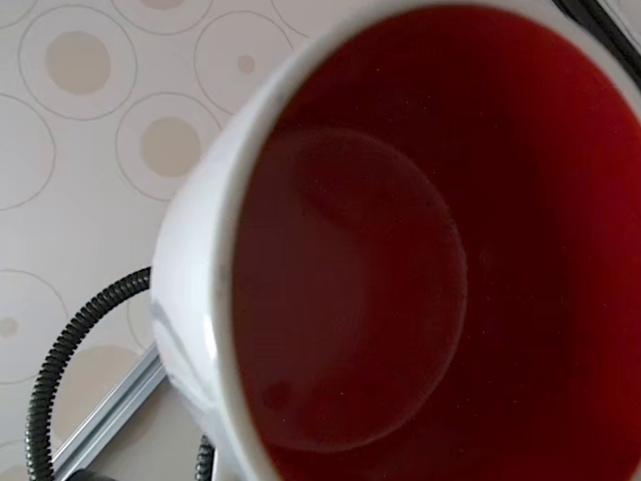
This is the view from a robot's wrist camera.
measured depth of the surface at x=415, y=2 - 0.083 m.
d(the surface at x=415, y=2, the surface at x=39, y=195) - 0.676 m.
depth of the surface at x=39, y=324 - 0.707 m.
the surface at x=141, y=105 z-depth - 0.705 m.
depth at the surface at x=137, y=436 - 0.722 m.
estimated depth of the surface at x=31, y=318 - 0.705 m.
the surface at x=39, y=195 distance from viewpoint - 0.699 m.
